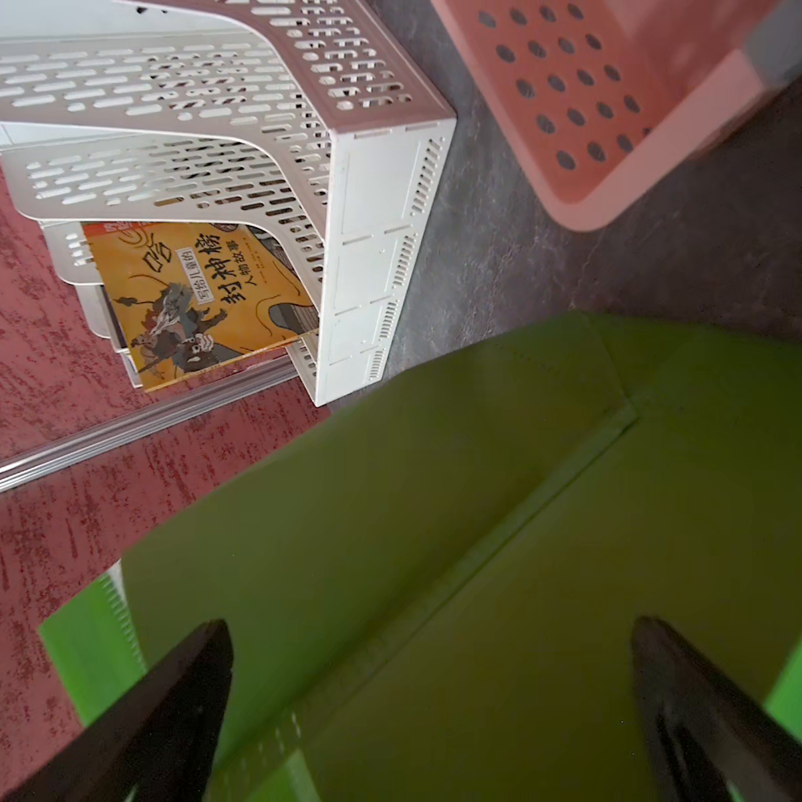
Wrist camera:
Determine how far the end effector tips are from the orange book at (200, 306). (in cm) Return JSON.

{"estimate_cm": 37.0}

